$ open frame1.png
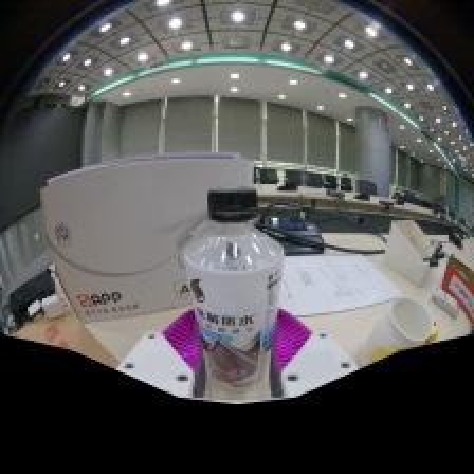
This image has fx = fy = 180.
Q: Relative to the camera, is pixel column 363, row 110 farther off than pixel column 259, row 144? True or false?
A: False
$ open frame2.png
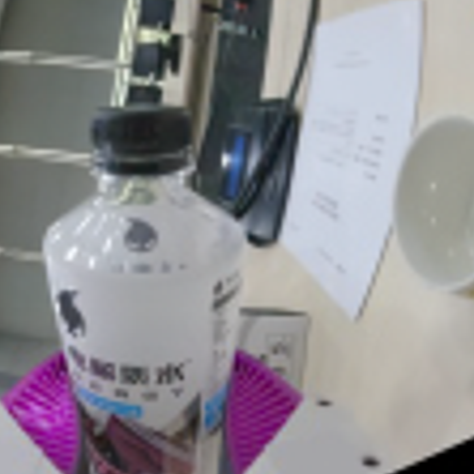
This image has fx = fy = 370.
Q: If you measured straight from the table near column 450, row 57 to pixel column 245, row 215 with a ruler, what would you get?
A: The distance is about 0.38 meters.
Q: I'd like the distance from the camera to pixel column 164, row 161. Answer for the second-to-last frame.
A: Its depth is about 0.19 meters.
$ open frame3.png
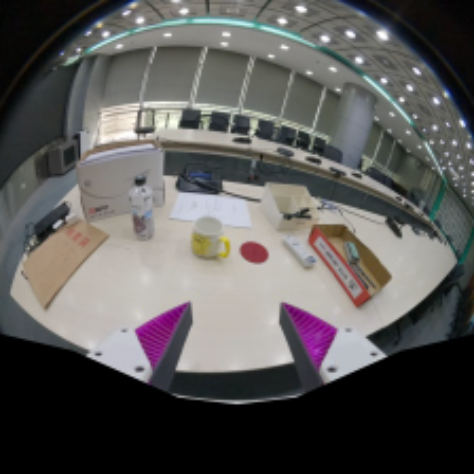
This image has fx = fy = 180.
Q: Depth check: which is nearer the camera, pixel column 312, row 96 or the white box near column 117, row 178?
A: That's the white box near column 117, row 178.
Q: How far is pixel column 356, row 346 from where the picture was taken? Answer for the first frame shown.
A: Close to 0.18 meters.
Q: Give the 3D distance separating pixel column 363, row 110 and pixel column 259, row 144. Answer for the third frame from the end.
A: Best guess: 3.12 meters.
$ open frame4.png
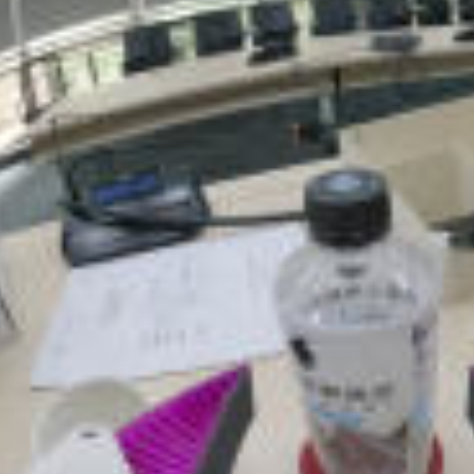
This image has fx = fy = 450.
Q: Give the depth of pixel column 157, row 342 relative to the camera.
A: Approximately 0.40 meters.
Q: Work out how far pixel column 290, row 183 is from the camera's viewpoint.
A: Around 0.64 meters.
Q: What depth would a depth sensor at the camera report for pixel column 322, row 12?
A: Close to 4.45 meters.
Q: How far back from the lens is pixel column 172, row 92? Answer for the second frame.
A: The depth is 1.81 meters.
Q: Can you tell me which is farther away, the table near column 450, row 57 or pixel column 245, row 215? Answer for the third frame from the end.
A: Farther: pixel column 245, row 215
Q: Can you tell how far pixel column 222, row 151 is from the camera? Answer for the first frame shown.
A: Close to 4.55 meters.
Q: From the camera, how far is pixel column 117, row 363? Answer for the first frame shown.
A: It's roughly 0.15 meters from the lens.
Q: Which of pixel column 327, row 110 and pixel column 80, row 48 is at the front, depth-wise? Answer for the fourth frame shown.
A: It looks like pixel column 327, row 110 is nearer.
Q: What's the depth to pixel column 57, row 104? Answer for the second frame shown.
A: That's 4.34 meters.
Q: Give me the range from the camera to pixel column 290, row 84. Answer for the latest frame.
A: Close to 1.63 meters.
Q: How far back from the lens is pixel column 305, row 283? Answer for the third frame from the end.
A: Around 0.44 meters.
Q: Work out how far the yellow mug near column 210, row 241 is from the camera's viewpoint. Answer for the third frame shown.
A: Around 0.47 meters.
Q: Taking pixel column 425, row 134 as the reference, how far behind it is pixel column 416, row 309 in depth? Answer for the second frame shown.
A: Just about 0.09 meters.
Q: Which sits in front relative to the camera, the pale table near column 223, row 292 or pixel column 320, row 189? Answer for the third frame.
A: The pale table near column 223, row 292 is in front.
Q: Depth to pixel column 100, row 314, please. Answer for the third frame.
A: Somewhere near 0.30 meters.
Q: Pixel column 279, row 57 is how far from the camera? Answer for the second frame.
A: Maybe 0.56 meters.
